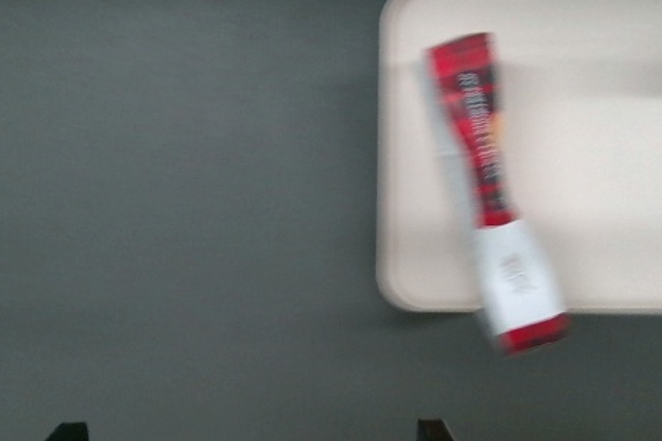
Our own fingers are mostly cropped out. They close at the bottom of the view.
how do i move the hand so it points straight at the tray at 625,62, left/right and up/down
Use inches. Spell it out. right: eleven inches; up: six inches
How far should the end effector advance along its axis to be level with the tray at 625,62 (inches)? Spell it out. twelve inches
